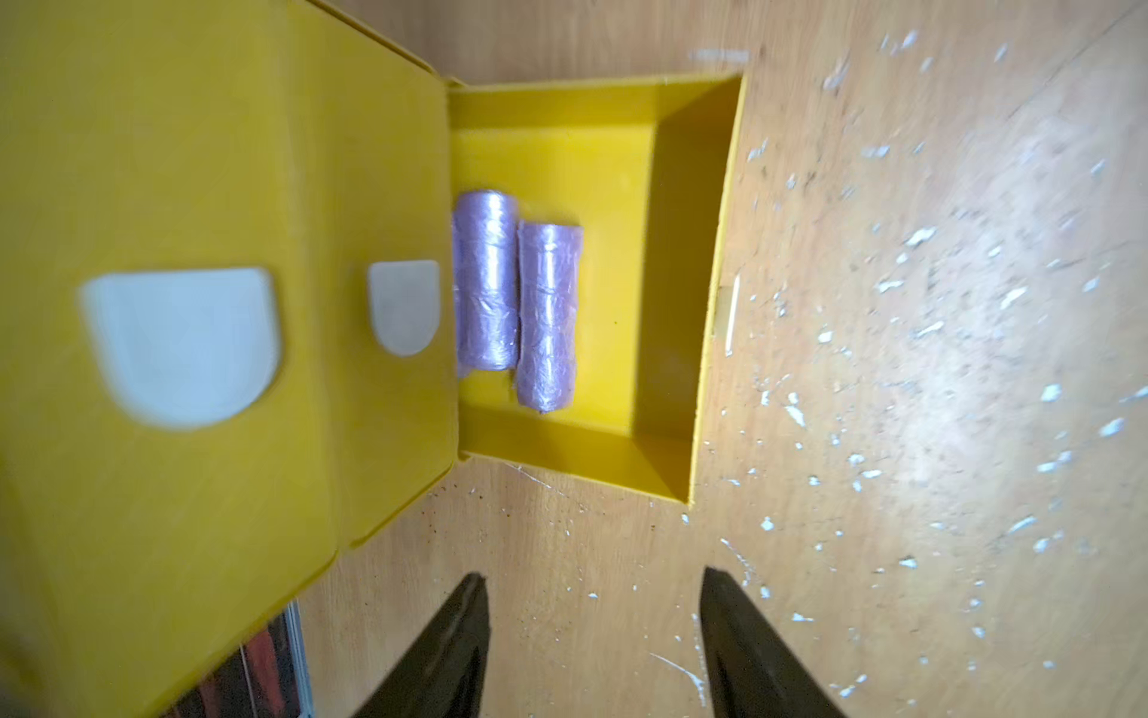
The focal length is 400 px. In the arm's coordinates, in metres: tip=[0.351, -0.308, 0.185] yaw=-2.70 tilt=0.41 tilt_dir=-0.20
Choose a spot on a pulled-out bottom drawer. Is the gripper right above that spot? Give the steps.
Pulled-out bottom drawer: at (684, 280)
Where the gripper would land: (677, 385)
Error right in the image ≈ 0.002 m
Error up in the image ≈ 0.061 m
Image right, in the arm's axes = (cos(yaw), sin(yaw)) = (cos(-2.70), sin(-2.70)) = (-0.904, -0.427)
Image up, in the arm's axes = (-sin(yaw), cos(yaw)) = (0.427, -0.904)
Move = error right * image right + error up * image up = 0.002 * (-0.904, -0.427) + 0.061 * (0.427, -0.904) = (0.024, -0.056) m
Goal = tip + move = (0.351, -0.308) + (0.024, -0.056) = (0.375, -0.364) m
Distance to move = sqrt(0.024^2 + (-0.056)^2) = 0.061 m
Lined up (within 0.02 m)? 0.061 >= 0.02, so no
